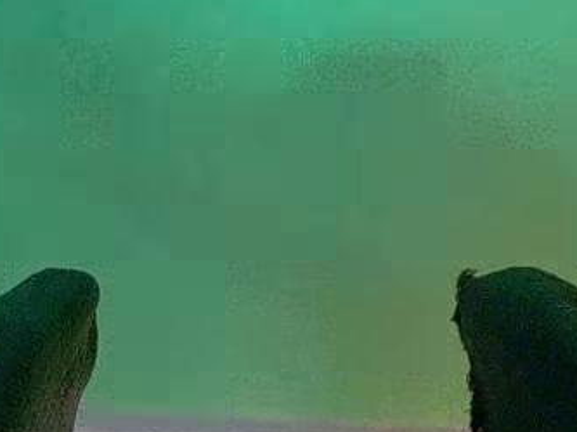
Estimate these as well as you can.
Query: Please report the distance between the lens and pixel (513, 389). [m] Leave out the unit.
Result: 0.087
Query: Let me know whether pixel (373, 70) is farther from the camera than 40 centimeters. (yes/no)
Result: no
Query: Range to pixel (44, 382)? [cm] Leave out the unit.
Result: 7.5
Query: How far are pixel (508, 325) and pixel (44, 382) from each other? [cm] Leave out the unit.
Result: 5.6
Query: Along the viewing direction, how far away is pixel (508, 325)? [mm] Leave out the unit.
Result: 90
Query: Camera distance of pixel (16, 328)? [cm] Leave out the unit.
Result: 8.0
